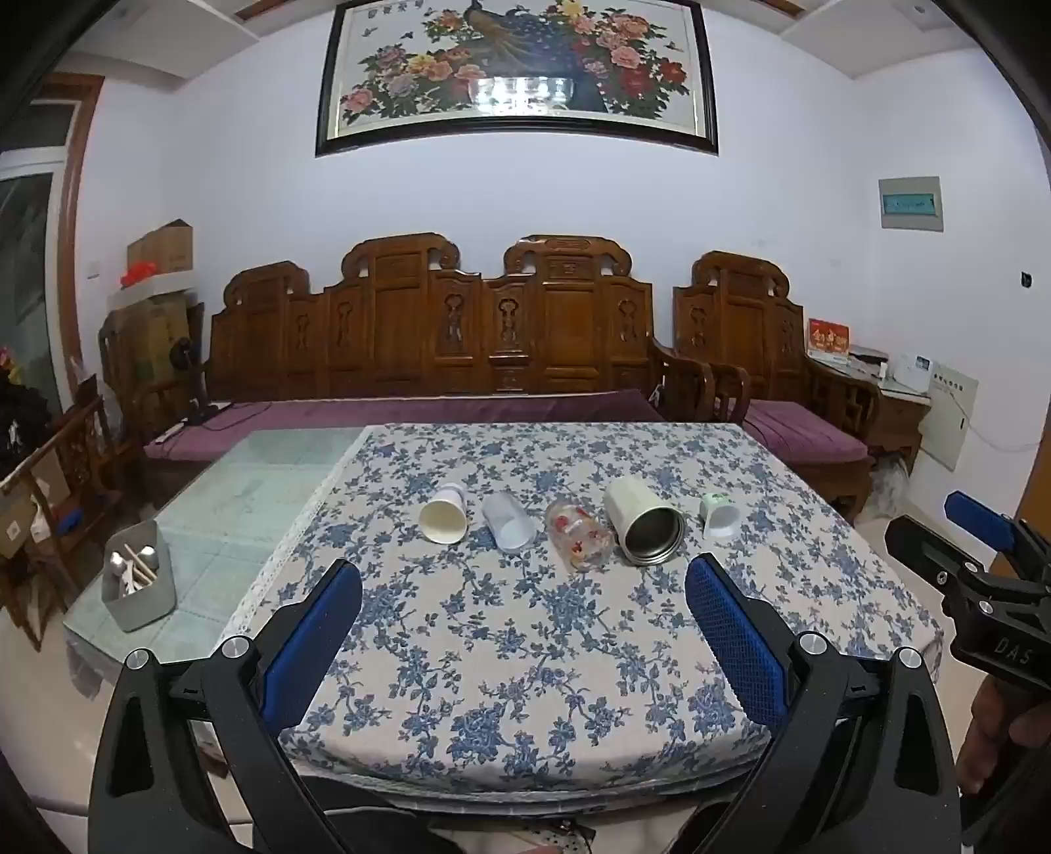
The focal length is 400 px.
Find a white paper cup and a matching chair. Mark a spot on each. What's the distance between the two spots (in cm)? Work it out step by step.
White paper cup: pixel (445, 516), depth ≈ 55.9 cm
Matching chair: pixel (788, 393), depth ≈ 158.6 cm
Offset in the image plane ≈ 138.5 cm
Depth offset = 158.6 - 55.9 = 102.7 cm
Straight-line distance = √(offset in the image plane² + depth offset²) = √(138.5² + 102.7²) = 172.4 cm
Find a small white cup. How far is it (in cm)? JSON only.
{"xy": [719, 515], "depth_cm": 55.8}
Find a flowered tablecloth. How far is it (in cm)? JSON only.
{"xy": [525, 644], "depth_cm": 40.5}
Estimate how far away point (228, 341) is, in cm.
154.3
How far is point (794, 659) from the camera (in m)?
0.062
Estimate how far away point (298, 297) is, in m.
1.529
